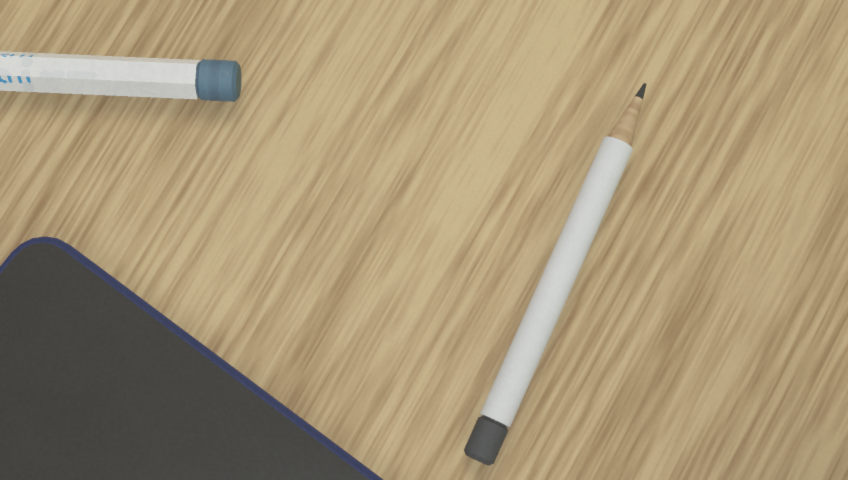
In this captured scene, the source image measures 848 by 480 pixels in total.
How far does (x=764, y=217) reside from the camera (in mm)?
339

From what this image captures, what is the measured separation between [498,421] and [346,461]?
3.9cm

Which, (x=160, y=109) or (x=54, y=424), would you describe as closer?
(x=54, y=424)

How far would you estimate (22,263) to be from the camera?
0.33m

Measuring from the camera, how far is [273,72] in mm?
347

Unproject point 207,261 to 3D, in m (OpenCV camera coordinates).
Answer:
(-0.057, 0.006, 0.338)

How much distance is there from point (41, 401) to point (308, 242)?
7.9cm

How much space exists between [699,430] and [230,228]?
0.13 metres

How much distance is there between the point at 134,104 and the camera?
34.6cm

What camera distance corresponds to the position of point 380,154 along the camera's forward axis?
1.125 feet

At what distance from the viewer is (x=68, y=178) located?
1.122ft

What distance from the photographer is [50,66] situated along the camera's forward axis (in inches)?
13.28

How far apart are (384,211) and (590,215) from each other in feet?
0.18

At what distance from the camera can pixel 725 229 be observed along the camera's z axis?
13.32 inches

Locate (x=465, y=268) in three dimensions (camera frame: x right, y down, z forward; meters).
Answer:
(0.011, 0.007, 0.337)
